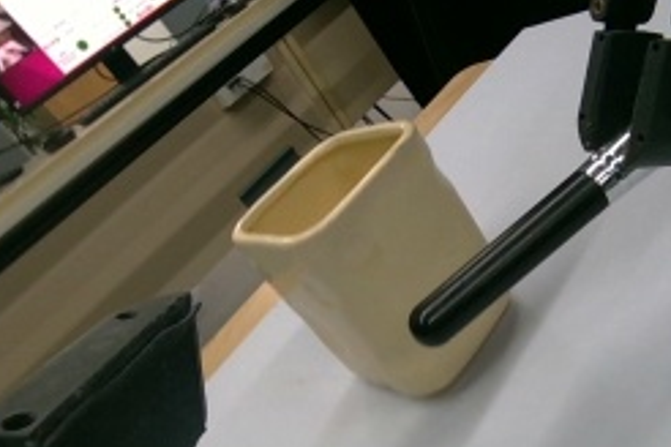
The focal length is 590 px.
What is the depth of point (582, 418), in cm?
23.6
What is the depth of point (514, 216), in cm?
37.0
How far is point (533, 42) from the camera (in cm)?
58.1
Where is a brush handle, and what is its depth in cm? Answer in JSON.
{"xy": [574, 205], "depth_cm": 19.6}
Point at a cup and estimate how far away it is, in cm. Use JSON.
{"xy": [361, 233], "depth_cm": 23.7}
